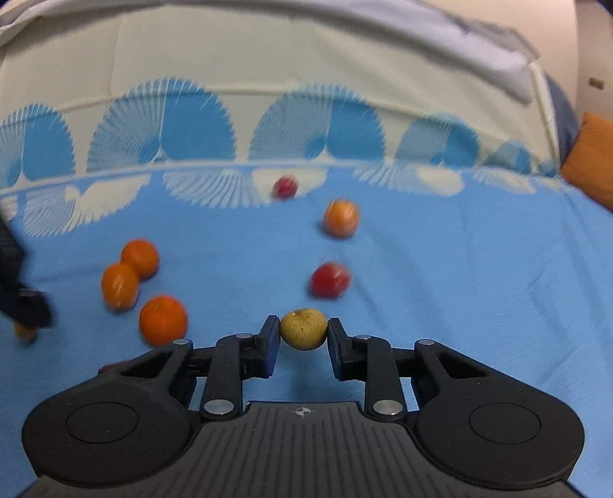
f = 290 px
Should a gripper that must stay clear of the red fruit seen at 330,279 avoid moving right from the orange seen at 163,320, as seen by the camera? yes
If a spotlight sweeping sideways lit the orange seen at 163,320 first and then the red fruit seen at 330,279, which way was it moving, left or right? right
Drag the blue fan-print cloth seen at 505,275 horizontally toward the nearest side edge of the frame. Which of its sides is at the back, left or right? left
